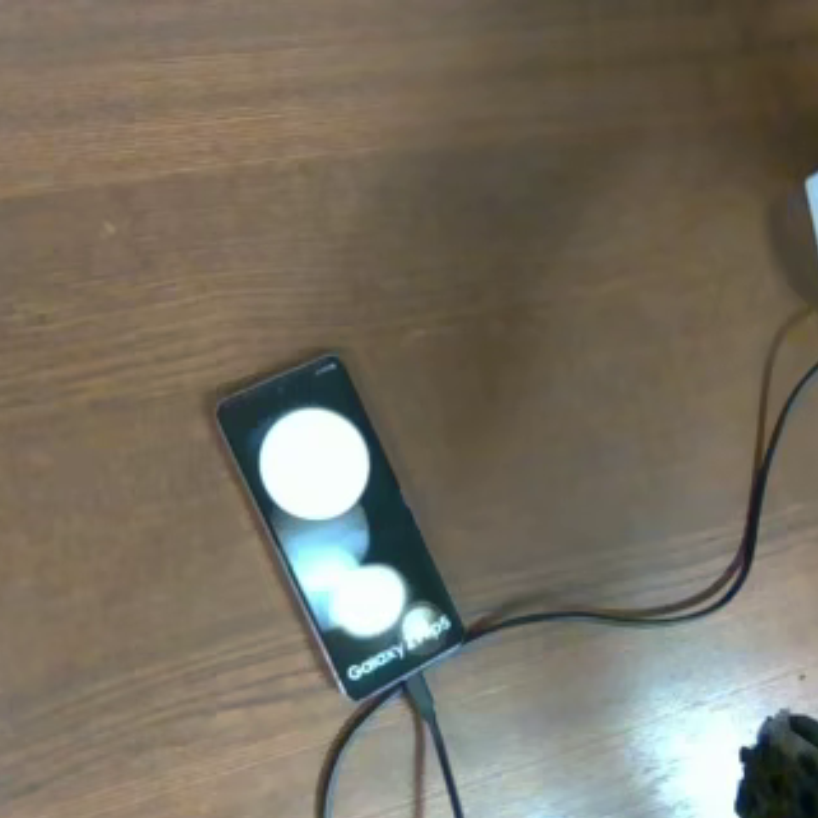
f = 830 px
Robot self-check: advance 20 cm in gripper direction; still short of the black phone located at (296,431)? yep
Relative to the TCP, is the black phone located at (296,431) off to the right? nope
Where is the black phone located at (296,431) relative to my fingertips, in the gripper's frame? left: 4.2 cm, down: 9.7 cm, forward: 30.7 cm
